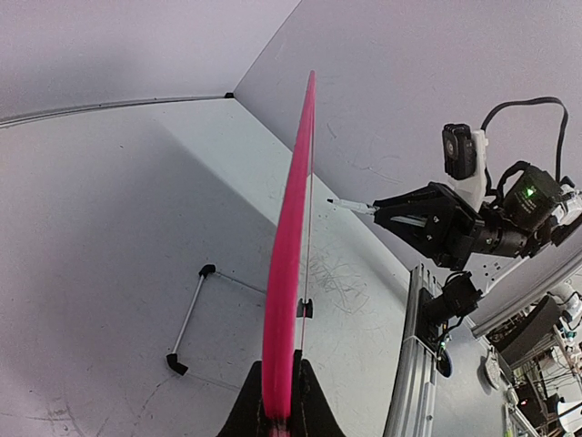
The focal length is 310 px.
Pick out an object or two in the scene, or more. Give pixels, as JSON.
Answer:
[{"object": "pink strip", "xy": [286, 273]}, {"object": "black-ended wire stand", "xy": [176, 364]}]

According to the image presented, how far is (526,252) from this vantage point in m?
0.313

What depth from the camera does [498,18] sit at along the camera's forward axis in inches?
20.59

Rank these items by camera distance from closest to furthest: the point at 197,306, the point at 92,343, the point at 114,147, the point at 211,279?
1. the point at 92,343
2. the point at 197,306
3. the point at 211,279
4. the point at 114,147

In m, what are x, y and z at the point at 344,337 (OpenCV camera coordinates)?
(0.099, 0.202, 0.471)

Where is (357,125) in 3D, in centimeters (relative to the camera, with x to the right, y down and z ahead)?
(19.5, -23.0, 77.4)

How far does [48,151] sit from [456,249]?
528mm

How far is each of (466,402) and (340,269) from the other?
1.510 ft

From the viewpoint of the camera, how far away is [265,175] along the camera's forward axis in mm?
664

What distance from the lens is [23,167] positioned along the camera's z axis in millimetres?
300

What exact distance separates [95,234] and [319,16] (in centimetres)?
74.3

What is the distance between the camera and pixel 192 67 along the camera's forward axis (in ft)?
2.113

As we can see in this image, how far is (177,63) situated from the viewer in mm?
594

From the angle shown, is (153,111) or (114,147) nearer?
(114,147)

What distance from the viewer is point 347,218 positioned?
0.777 m

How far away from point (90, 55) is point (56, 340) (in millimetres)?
431

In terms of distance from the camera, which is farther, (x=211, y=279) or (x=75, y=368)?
(x=211, y=279)

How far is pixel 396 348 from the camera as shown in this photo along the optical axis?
0.532 m
